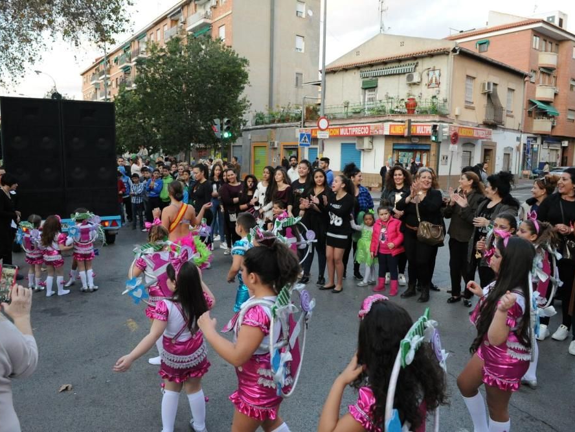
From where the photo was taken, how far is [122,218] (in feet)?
43.0

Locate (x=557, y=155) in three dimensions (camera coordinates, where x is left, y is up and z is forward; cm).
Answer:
(-2232, 501, 3740)

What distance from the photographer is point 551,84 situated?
35756mm

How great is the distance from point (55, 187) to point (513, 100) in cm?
3009

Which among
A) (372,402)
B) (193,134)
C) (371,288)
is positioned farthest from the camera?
(193,134)

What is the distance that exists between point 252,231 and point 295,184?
158 inches

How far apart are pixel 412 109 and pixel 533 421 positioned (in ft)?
71.1

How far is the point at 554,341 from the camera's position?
502cm

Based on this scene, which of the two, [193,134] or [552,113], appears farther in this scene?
[552,113]

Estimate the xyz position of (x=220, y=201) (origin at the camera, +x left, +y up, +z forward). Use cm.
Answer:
(142, 31, 933)

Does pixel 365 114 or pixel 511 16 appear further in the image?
pixel 511 16

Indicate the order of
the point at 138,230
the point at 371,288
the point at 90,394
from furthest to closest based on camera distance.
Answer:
the point at 138,230, the point at 371,288, the point at 90,394

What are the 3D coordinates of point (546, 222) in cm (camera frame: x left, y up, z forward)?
(-276, -7, 482)

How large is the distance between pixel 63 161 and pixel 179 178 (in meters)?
3.13

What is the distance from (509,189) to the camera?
221 inches

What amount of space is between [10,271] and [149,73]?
992 inches

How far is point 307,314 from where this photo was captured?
263 cm

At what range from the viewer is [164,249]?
139 inches

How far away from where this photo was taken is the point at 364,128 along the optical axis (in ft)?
78.4

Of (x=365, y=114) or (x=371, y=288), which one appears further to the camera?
(x=365, y=114)

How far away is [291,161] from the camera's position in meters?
12.3

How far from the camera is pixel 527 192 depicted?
80.1ft

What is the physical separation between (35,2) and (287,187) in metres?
9.73
